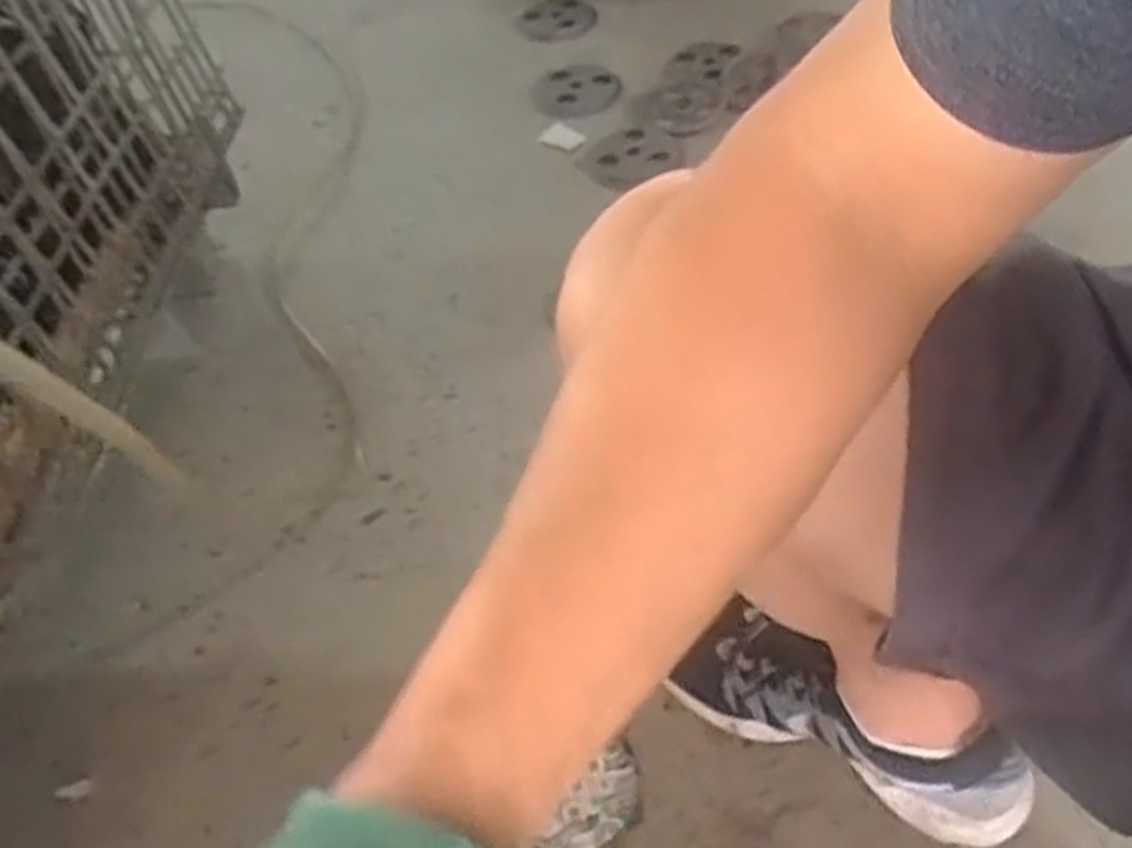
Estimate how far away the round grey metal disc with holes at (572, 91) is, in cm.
145.9
